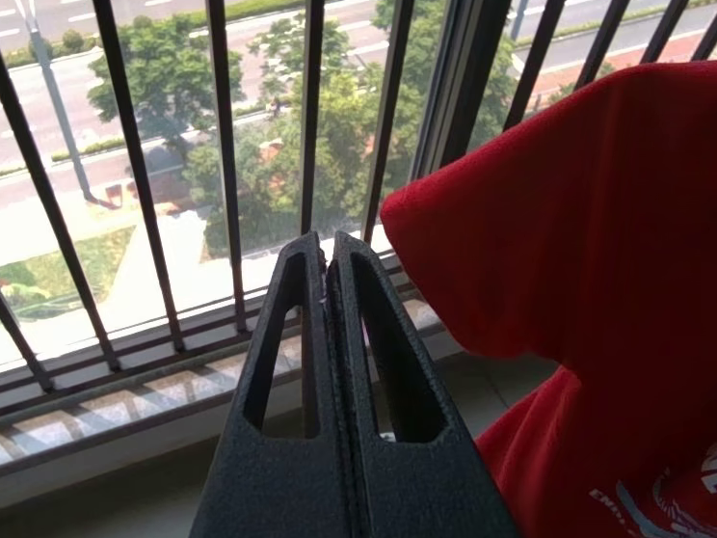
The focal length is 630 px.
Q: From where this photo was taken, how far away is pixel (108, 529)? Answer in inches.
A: 46.0 inches
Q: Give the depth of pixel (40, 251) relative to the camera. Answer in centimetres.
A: 87.0 centimetres
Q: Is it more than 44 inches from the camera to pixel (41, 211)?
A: No
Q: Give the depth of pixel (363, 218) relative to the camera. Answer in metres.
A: 1.149 metres
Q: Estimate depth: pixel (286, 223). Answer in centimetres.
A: 106.3 centimetres
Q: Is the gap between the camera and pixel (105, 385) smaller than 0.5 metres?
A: No
